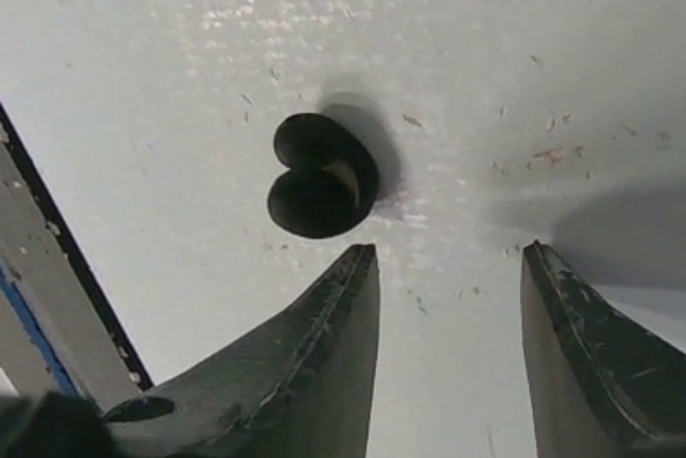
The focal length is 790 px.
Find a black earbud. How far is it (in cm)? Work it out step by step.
Location: (325, 192)
Edges: (319, 237), (330, 119)
Apparent span = sqrt((330 - 319)^2 + (237 - 119)^2) = 119 px
Actual span ≈ 2.4 cm
Distance = focal length * actual span / apparent span = 790 * 2.4 / 119 = 15.9 cm
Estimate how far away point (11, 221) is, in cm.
27.6
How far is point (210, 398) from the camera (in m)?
0.08
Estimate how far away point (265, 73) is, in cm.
16.5
